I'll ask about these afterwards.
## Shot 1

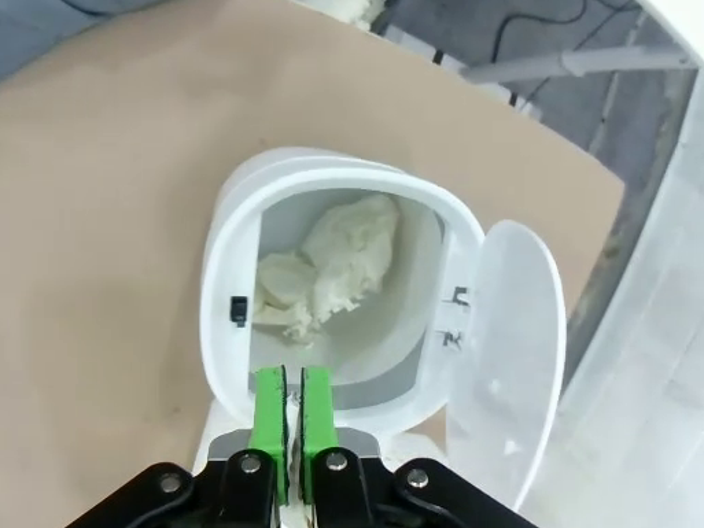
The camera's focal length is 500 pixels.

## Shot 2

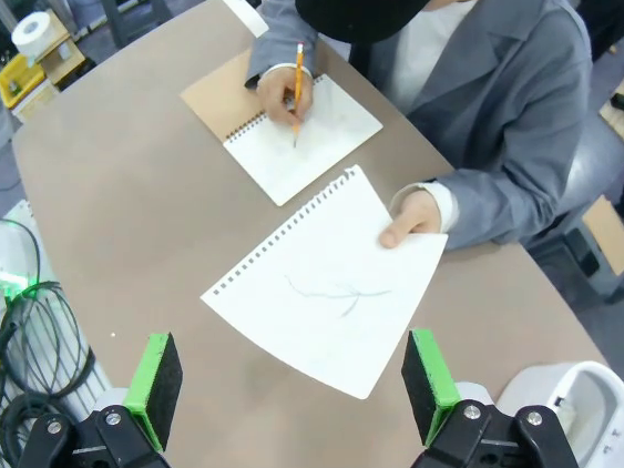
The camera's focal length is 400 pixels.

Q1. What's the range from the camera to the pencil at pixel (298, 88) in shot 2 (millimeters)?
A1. That's 555 mm.

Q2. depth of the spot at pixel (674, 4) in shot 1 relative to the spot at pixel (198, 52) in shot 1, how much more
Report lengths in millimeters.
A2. I'd say 75 mm.

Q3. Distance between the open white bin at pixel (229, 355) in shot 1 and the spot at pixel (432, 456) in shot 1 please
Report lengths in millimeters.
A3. It's about 259 mm.

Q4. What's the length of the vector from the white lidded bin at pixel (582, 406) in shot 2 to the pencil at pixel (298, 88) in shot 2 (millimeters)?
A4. Best guess: 604 mm.

